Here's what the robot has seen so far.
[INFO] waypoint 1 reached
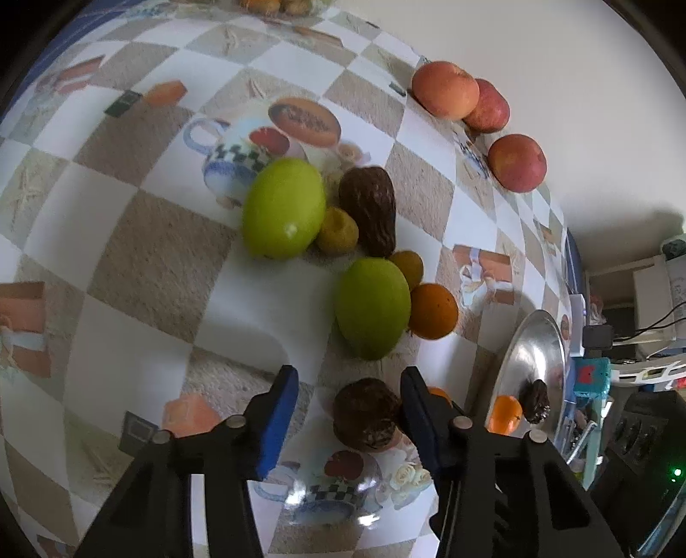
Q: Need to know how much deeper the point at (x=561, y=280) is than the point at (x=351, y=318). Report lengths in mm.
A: 220 millimeters
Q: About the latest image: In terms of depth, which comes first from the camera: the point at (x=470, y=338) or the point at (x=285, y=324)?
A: the point at (x=285, y=324)
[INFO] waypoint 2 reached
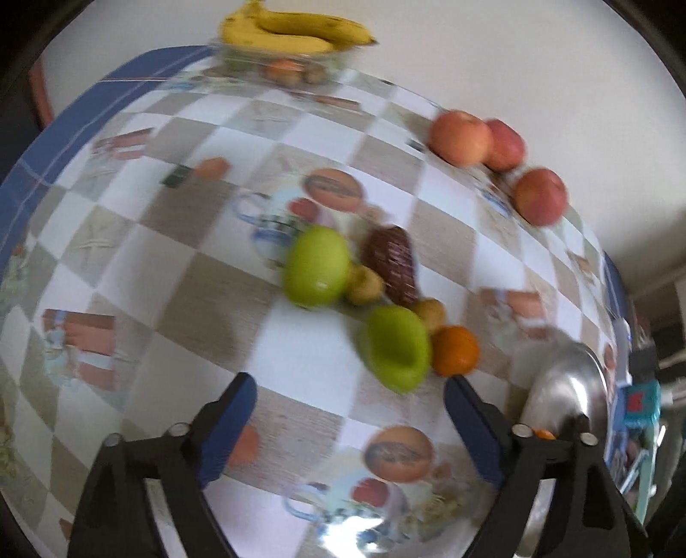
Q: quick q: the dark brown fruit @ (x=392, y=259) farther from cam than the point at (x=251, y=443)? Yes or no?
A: yes
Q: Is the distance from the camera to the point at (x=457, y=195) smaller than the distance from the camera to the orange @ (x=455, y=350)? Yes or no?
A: no
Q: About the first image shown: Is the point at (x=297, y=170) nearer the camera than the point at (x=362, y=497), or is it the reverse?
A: the point at (x=297, y=170)
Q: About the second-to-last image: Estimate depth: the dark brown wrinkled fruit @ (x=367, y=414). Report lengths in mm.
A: 118 millimeters
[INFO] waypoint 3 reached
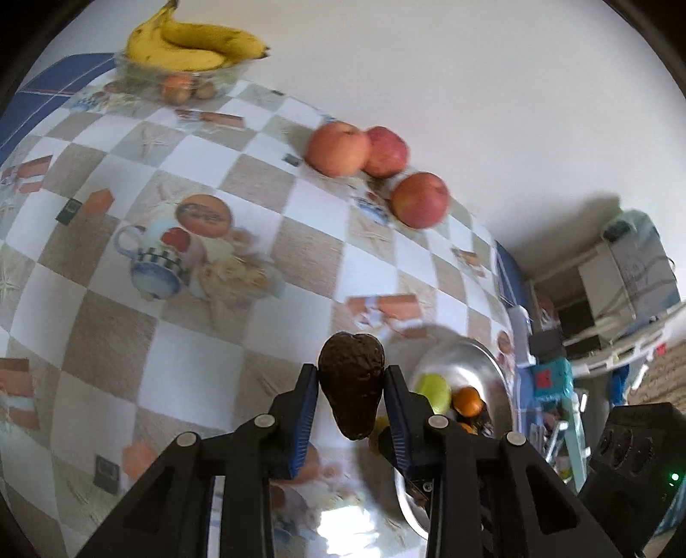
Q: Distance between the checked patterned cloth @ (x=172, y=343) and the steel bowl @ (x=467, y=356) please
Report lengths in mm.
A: 299 millimeters
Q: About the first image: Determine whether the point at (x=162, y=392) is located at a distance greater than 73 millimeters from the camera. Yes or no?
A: yes
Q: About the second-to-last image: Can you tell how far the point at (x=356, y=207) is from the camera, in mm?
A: 197 millimeters
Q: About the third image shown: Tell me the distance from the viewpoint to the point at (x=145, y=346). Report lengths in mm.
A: 136 millimeters
